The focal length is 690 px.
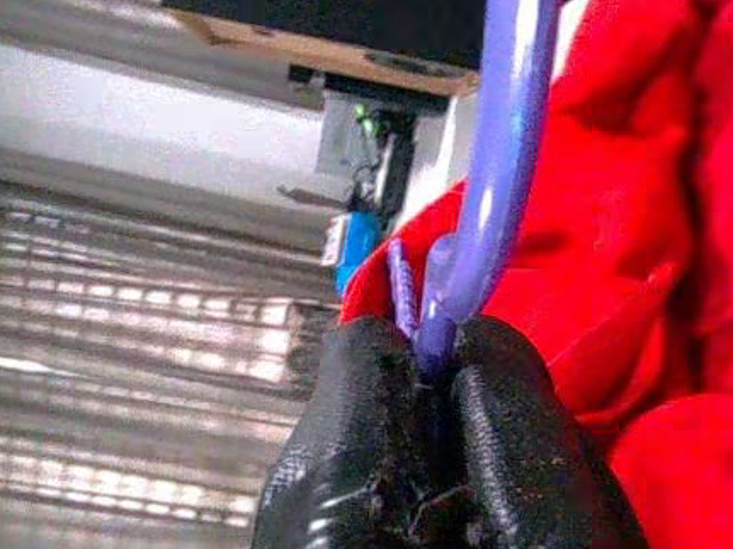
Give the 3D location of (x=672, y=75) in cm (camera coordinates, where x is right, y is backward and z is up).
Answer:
(11.7, -26.0, 7.6)

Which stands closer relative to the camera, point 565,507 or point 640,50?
point 565,507

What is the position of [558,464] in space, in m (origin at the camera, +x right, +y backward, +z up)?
(0.017, -0.061, -0.017)

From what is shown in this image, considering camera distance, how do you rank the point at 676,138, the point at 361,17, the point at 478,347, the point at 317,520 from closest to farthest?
1. the point at 317,520
2. the point at 478,347
3. the point at 676,138
4. the point at 361,17

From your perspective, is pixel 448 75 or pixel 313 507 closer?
pixel 313 507

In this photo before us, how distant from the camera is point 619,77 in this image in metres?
0.26

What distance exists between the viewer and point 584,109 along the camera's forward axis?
262 mm

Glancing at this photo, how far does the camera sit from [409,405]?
7.1 cm

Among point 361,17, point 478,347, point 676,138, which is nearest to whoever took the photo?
point 478,347

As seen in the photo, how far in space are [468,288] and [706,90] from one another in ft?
0.80

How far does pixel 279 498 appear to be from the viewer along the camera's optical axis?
6.1cm

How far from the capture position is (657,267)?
0.697 feet

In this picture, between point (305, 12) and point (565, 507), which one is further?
point (305, 12)

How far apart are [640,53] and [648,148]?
0.04 metres

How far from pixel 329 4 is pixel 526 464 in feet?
2.31

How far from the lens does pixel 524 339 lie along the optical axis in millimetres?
82

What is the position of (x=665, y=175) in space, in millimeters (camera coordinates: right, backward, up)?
(101, -230, 33)

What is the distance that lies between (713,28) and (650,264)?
12.0 centimetres

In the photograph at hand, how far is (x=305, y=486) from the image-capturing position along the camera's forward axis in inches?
2.37

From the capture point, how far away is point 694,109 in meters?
0.26

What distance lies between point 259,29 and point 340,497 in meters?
0.74

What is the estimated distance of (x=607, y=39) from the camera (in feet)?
0.88
